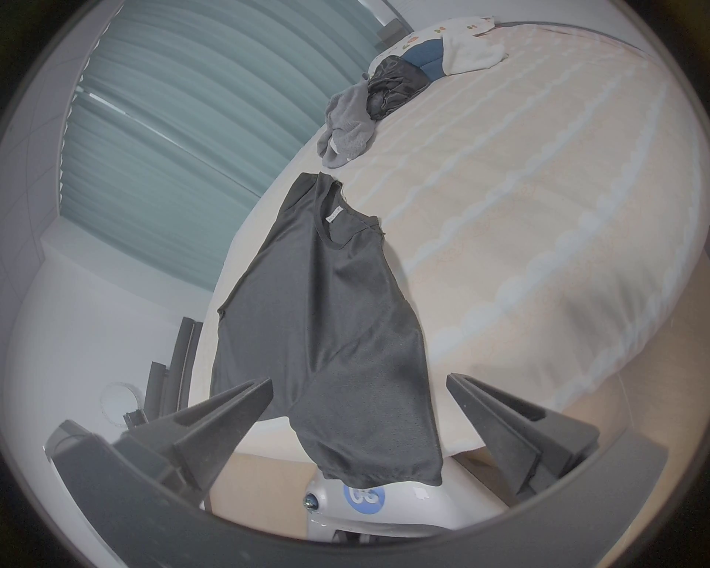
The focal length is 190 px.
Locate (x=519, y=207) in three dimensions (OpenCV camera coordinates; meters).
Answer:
(0.132, -0.061, 0.118)

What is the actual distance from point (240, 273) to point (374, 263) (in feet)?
2.01

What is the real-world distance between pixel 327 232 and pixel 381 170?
5.19 inches

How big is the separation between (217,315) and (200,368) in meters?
0.24

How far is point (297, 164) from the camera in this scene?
2.733ft

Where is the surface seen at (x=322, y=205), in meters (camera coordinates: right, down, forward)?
(-0.058, -0.142, 0.332)

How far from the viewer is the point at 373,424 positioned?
130 millimetres

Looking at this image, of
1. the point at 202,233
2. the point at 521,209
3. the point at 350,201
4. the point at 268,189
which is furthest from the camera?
the point at 202,233

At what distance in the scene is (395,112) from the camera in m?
0.36

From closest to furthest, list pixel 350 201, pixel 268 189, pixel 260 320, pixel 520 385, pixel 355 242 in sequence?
pixel 520 385 → pixel 355 242 → pixel 350 201 → pixel 260 320 → pixel 268 189

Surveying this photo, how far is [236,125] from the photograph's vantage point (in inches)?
39.74

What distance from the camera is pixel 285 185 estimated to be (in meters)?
0.76

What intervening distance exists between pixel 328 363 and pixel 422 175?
0.791 feet

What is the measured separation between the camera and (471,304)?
12.2 centimetres

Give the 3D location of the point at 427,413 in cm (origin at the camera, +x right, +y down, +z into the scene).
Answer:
(4.9, 8.8, 11.0)

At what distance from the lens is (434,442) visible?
0.10m

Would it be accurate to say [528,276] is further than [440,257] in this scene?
No

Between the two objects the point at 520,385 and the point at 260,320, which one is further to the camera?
the point at 260,320

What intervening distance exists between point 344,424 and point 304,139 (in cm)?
168.4

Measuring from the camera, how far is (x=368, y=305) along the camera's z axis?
0.582 feet

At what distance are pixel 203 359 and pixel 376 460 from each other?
0.84m

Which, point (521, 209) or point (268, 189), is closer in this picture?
point (521, 209)

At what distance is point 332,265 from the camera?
9.74 inches
